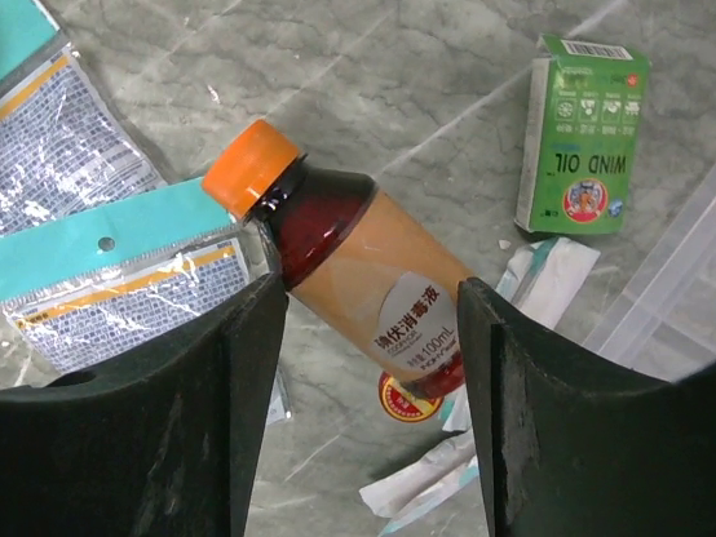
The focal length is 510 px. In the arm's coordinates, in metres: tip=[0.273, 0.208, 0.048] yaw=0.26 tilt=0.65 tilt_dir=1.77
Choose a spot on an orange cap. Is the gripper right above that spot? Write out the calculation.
Orange cap: pixel (257, 156)
Going straight down, the gripper lands at: (379, 280)
Offset right in the picture ≈ -0.034 m
Offset up in the picture ≈ 0.036 m
Picture right, in the arm's axes = (cos(yaw), sin(yaw)) = (cos(0.26), sin(0.26)) = (0.966, 0.257)
Picture up, in the arm's axes = (-sin(yaw), cos(yaw)) = (-0.257, 0.966)
Move = offset right × picture right + offset up × picture up = -0.034 × (0.966, 0.257) + 0.036 × (-0.257, 0.966) = (-0.042, 0.026) m
Target = tip + move = (0.273, 0.208) + (-0.042, 0.026) = (0.231, 0.234) m
Length of the move = √((-0.042)² + 0.026²) = 0.049 m
Lined up (within 0.02 m)? 0.049 ≥ 0.02, so no
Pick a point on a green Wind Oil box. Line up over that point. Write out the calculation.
Green Wind Oil box: pixel (588, 88)
Going straight down, the gripper lands at: (379, 280)
Offset right in the picture ≈ 0.065 m
Offset up in the picture ≈ 0.055 m
Picture right, in the arm's axes = (cos(yaw), sin(yaw)) = (cos(0.26), sin(0.26)) = (0.966, 0.257)
Picture up, in the arm's axes = (-sin(yaw), cos(yaw)) = (-0.257, 0.966)
Move = offset right × picture right + offset up × picture up = 0.065 × (0.966, 0.257) + 0.055 × (-0.257, 0.966) = (0.049, 0.070) m
Target = tip + move = (0.273, 0.208) + (0.049, 0.070) = (0.322, 0.278) m
Length of the move = √(0.049² + 0.070²) = 0.085 m
Lined up before the move (within 0.02 m)? 0.085 ≥ 0.02, so no
